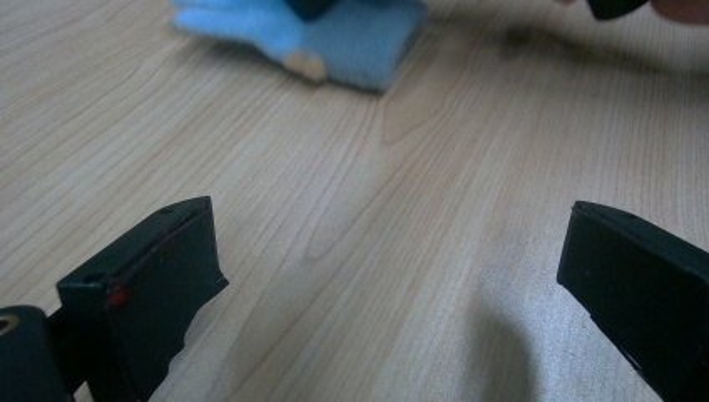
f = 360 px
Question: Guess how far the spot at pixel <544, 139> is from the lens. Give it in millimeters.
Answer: Roughly 150 millimeters.

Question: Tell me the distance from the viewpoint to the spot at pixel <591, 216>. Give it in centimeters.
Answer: Estimated at 7.7 centimeters.

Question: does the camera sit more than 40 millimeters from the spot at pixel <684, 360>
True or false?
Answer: true

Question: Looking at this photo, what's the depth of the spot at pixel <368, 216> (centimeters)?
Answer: Maybe 12.9 centimeters.

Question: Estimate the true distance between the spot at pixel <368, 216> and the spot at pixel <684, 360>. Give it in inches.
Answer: roughly 3.4 inches

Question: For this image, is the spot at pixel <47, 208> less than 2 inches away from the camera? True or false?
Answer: false

